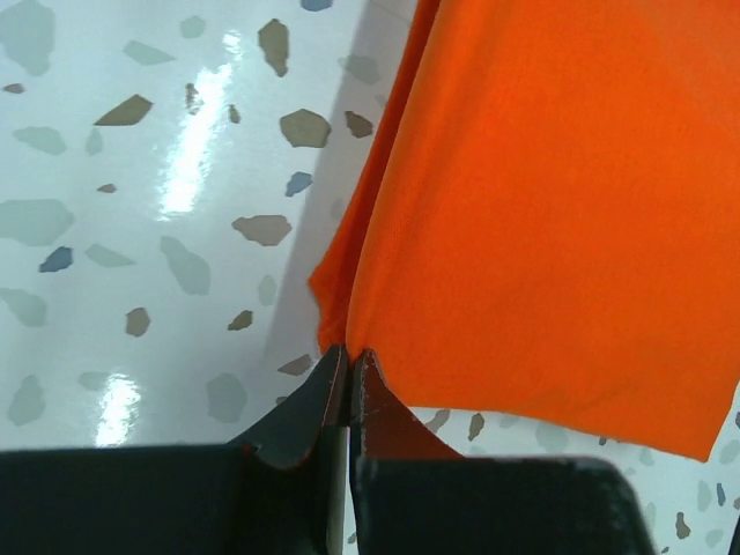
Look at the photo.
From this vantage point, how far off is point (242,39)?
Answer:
Point (242,39) lies at roughly 15.8 cm from the camera.
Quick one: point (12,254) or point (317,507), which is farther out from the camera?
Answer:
Of point (317,507) and point (12,254), the one sitting further away is point (12,254).
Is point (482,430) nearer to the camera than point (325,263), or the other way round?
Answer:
Between point (325,263) and point (482,430), the one that comes first in depth is point (325,263).
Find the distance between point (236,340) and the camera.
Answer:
The z-distance from the camera to point (236,340) is 16.9 cm.
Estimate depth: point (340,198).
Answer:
Relative to the camera, point (340,198) sits at a depth of 17.6 cm.
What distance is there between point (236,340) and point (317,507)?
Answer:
A straight line from point (236,340) to point (317,507) would be 12.1 cm long.
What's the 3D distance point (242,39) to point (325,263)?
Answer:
Point (242,39) and point (325,263) sit about 8.5 cm from each other.
